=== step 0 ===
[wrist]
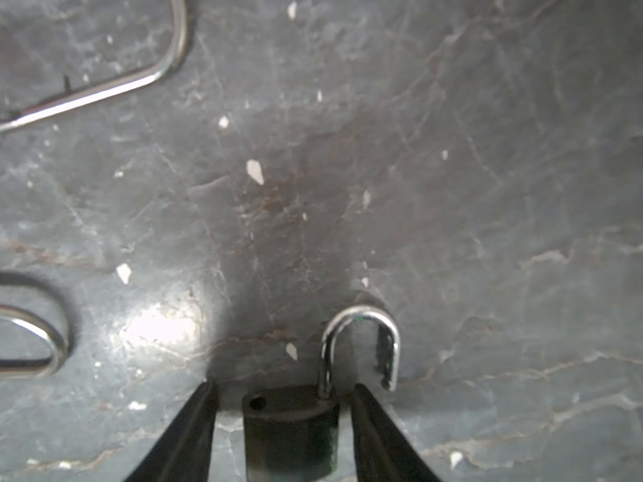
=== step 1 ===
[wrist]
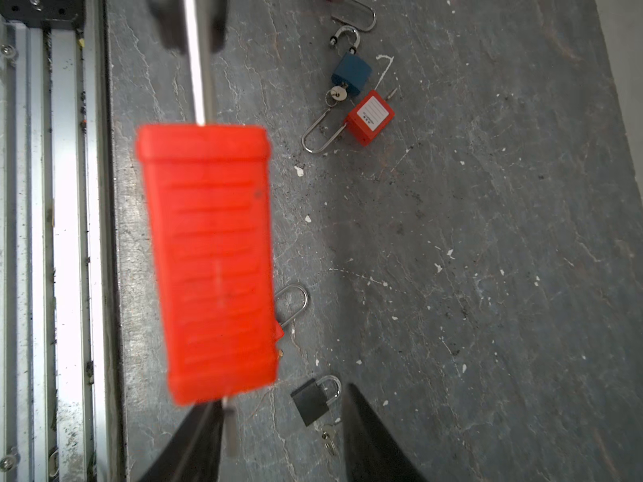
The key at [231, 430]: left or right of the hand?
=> Left.
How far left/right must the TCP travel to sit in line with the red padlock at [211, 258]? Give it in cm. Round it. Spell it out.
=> Left one centimetre.
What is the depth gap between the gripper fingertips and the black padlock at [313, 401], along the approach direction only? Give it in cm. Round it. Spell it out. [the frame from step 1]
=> Eleven centimetres.
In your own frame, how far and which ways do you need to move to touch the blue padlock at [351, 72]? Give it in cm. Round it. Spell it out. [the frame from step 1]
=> Right eight centimetres, up eleven centimetres, forward thirty centimetres.
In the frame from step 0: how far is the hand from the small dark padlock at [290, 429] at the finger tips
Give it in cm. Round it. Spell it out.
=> One centimetre.
